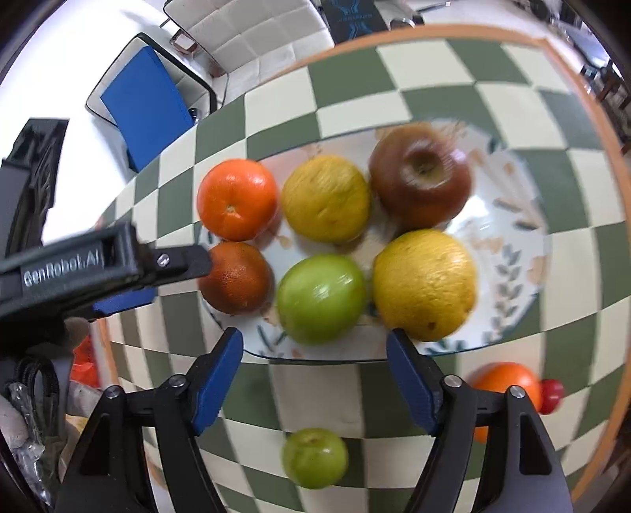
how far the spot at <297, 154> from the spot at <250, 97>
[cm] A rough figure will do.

It's about 13cm.

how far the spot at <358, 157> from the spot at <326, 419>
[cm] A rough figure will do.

It's about 21cm.

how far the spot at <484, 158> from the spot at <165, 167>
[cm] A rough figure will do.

It's about 36cm.

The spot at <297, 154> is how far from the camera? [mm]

About 171mm from the camera.

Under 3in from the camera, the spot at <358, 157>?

no

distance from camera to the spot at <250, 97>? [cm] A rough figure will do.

Roughly 22cm from the viewpoint.

